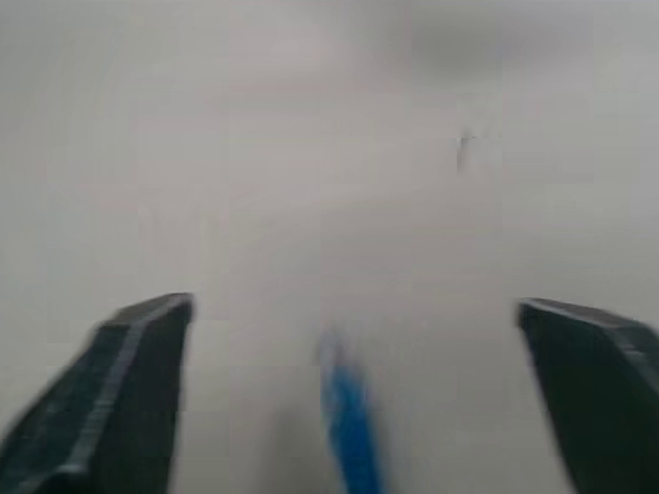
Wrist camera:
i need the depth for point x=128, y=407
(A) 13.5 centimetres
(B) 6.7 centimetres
B
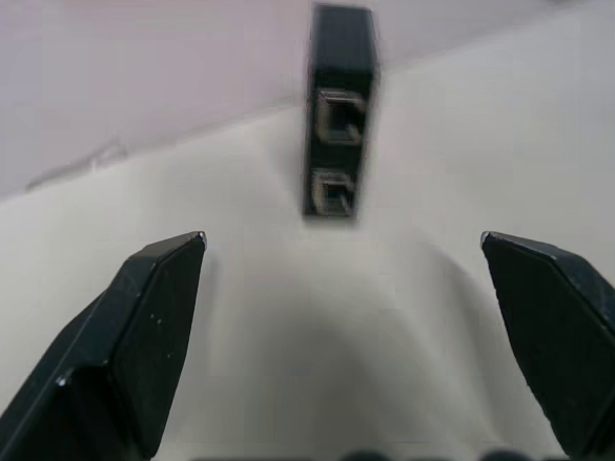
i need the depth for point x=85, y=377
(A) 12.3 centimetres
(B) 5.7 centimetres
B
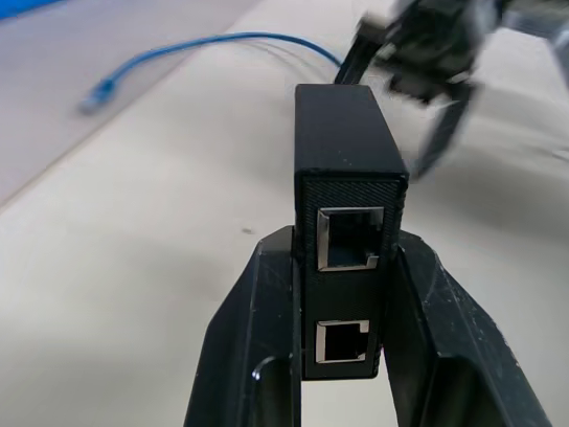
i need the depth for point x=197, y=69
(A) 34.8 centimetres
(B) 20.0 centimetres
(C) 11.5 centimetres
A
